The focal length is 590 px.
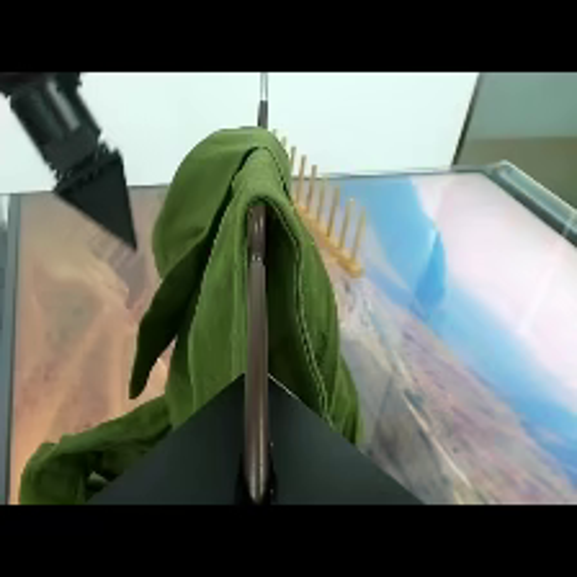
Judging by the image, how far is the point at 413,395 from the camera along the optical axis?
70.2 centimetres

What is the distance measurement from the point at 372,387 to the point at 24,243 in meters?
0.556

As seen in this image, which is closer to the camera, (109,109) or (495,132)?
(109,109)

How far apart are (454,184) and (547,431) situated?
2.121 ft

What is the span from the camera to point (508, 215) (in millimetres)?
1089

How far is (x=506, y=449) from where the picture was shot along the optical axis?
647mm

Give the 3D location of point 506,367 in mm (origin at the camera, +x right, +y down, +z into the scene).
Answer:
(326, 61, 754)

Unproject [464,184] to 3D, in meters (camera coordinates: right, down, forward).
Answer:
(0.428, -0.270, 1.181)

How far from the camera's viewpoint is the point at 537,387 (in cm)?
72.9

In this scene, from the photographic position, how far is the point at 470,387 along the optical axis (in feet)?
2.360

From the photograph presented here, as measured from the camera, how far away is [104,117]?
3.245 feet

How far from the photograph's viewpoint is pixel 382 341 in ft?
2.543

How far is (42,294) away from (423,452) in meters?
0.521

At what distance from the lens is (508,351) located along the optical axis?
780 millimetres

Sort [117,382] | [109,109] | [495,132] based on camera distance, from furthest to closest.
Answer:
[495,132] > [109,109] > [117,382]

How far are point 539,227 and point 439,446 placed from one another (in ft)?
1.971

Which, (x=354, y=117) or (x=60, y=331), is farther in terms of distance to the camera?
(x=354, y=117)

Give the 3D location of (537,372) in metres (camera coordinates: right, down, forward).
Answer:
(0.363, 0.067, 0.751)

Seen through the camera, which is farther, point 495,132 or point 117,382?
point 495,132

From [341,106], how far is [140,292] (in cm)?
60.2

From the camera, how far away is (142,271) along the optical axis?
2.806ft

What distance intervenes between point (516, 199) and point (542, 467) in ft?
2.215

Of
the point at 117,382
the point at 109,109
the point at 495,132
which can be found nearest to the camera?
the point at 117,382
